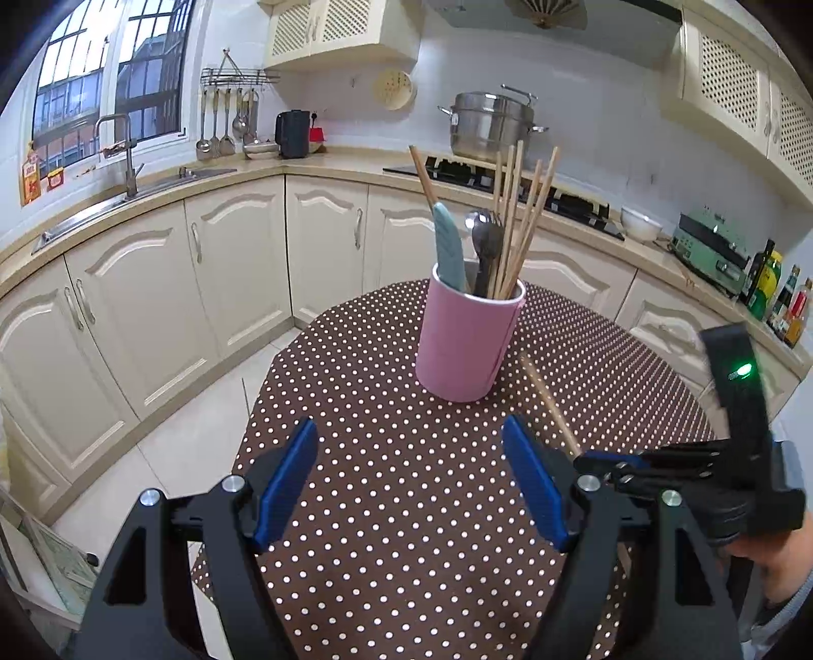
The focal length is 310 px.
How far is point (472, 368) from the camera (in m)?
0.262
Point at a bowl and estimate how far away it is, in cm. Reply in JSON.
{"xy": [640, 223], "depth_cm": 69.0}
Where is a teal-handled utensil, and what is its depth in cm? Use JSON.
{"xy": [449, 243], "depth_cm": 19.3}
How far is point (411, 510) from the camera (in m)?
0.197
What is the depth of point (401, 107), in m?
1.206
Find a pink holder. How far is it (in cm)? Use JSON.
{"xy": [467, 342], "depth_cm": 24.6}
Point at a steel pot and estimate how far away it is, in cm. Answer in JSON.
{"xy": [488, 127], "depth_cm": 80.1}
